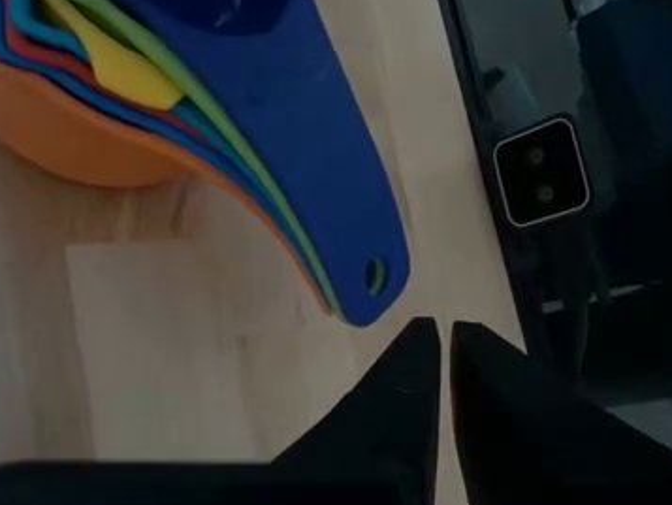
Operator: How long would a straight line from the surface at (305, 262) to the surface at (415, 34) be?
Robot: ~7.4 in
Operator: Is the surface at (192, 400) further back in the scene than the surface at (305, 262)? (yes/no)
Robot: yes
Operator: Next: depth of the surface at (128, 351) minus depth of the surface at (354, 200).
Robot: ~1.0 in
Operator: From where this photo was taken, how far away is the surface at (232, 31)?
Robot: ~5.6 in
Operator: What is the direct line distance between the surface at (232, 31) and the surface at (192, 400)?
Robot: ~4.3 in
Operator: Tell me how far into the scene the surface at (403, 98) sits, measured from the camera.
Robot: ~11.2 in
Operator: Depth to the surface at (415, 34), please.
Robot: ~11.8 in
